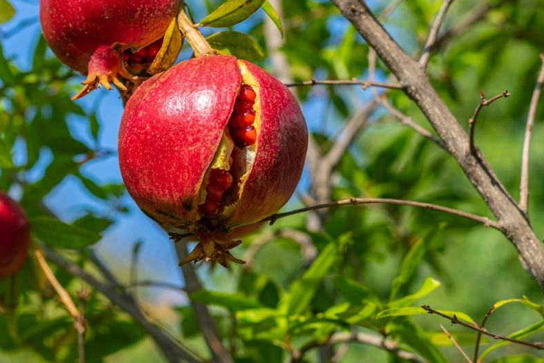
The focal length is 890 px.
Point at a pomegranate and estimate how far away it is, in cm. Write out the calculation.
Pixel: (211, 150)
Edges: (181, 262), (247, 62)
Size in the image = sqrt((247 - 181)**2 + (262 - 62)**2) = 211 px
Real size ~ 9.5 cm
Depth = focal length * real size / size in the image = 890 * 9.5 / 211 = 40.1 cm
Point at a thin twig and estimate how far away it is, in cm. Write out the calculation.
Pixel: (385, 201)
Edges: (261, 220), (501, 228)
Size in the image = sqrt((501 - 261)**2 + (228 - 220)**2) = 240 px
Real size ~ 12.7 cm
Depth = focal length * real size / size in the image = 890 * 12.7 / 240 = 47.1 cm
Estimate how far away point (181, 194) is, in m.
0.392
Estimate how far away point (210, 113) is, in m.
0.395
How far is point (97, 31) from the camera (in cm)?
45.0
